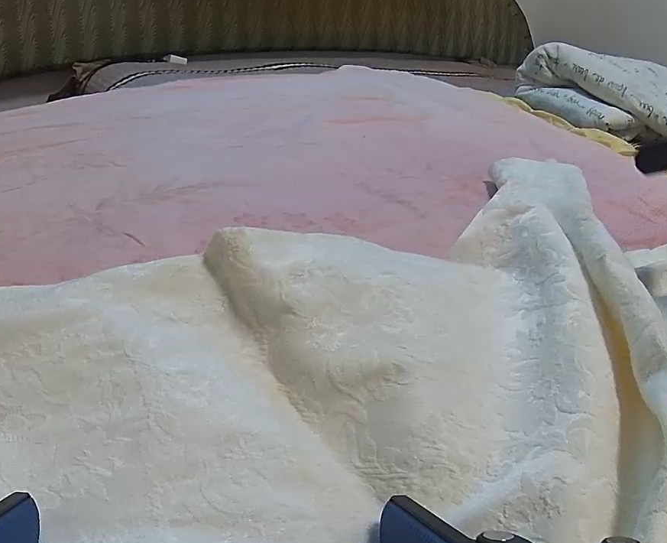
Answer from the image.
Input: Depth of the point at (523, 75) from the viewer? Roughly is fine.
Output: Approximately 1.04 m.
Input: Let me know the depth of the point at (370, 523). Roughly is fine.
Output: Estimated at 0.14 m.
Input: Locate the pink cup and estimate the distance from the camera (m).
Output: I can't find the pink cup in this picture.
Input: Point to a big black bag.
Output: There isn't a big black bag in this view.
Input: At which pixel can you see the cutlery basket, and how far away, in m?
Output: I'd need a view that shows the cutlery basket, and this one doesn't.
